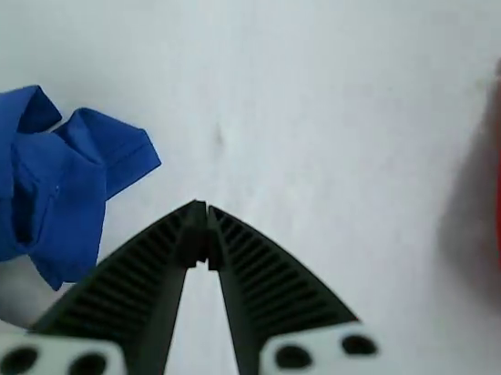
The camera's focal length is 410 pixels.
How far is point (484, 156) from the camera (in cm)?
19.8
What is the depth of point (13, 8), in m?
0.215
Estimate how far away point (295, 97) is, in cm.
20.5
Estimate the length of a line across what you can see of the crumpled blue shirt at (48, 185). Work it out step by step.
Actual span ≈ 9.1 cm
Endpoints: (48, 98), (48, 284)
Apparent span = 284 − 98 = 186 px
